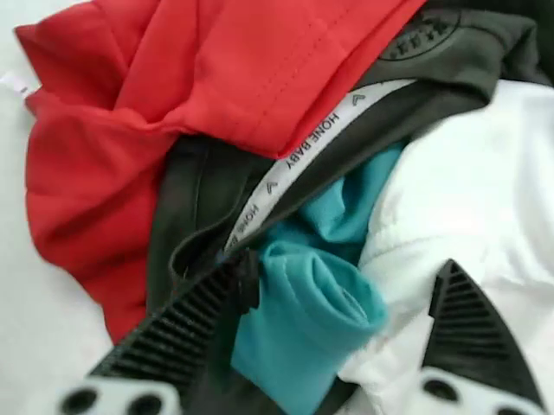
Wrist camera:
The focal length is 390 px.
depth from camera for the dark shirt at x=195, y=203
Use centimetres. About 18.3 cm.
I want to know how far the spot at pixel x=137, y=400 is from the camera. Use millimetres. About 72 mm.
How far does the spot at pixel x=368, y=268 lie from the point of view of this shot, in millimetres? About 145 mm.
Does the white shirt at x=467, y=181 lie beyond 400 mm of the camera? No.
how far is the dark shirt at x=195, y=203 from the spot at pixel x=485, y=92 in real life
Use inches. About 5.1 in.
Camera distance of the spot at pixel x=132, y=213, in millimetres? About 204 mm.
